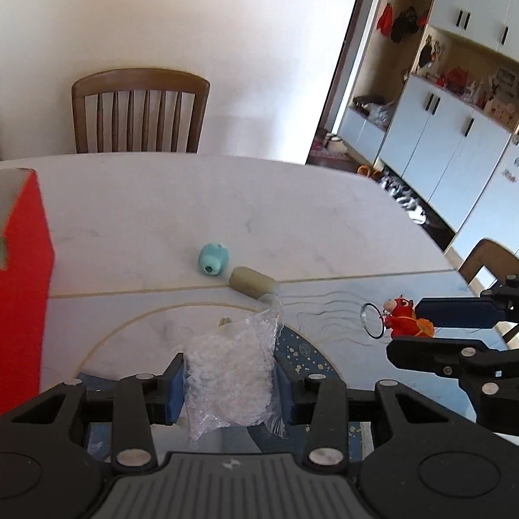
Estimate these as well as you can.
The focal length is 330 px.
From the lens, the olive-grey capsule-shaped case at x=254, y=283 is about 12.9 inches away.
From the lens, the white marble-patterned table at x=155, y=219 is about 15.6 inches away.
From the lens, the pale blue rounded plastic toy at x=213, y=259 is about 13.2 inches away.
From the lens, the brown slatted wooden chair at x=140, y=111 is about 39.2 inches away.
